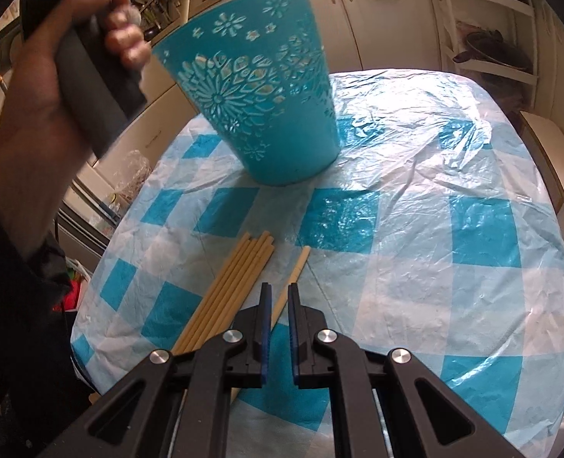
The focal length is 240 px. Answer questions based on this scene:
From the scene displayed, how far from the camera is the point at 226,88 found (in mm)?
129

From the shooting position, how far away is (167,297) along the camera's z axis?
0.182 m

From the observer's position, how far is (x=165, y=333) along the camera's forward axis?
0.161 metres

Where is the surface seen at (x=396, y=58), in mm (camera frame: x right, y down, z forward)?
(490, -732, 724)

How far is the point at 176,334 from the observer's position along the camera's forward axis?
15.7cm

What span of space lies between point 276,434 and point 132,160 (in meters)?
1.115

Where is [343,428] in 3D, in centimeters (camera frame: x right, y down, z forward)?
(1.5, 4.8, 4.1)

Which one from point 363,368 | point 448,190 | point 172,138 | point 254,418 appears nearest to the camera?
point 363,368

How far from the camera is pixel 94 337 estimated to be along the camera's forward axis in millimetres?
181

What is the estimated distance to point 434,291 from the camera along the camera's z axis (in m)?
0.113

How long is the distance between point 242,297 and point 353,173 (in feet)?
0.436

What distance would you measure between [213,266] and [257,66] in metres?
0.151

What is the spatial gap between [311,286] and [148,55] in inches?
6.72

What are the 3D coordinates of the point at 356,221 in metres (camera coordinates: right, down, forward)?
(0.053, -0.005, 0.162)

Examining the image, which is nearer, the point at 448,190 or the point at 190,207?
the point at 448,190

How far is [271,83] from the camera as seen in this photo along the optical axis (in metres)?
0.130

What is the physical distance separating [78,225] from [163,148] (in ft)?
2.885

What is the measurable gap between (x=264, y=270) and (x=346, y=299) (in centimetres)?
6.2

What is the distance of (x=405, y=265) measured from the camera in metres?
0.130

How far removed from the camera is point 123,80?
80 millimetres

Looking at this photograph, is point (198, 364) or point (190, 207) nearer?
point (198, 364)

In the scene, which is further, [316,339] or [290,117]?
[290,117]

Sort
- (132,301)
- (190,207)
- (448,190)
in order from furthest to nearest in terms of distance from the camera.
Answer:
(190,207)
(132,301)
(448,190)
